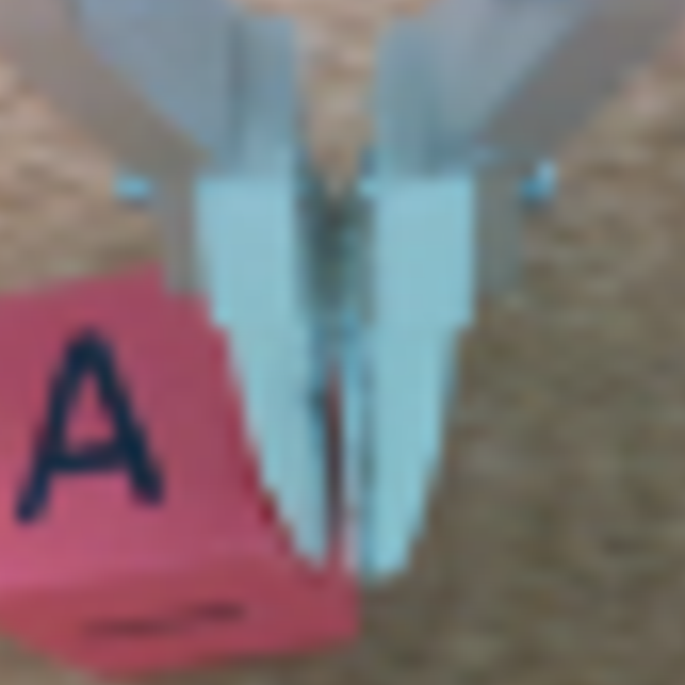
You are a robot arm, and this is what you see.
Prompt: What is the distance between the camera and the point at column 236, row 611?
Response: 202 mm

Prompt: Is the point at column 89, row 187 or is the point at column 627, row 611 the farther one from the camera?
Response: the point at column 89, row 187

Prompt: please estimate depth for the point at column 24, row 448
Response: 183 mm

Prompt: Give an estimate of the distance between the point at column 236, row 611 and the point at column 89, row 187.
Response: 67 mm

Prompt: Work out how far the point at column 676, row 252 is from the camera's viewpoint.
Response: 226 mm

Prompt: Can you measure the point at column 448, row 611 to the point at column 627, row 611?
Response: 22 mm

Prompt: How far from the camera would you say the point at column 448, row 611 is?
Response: 207 mm

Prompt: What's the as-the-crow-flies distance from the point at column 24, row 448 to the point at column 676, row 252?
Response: 92 mm

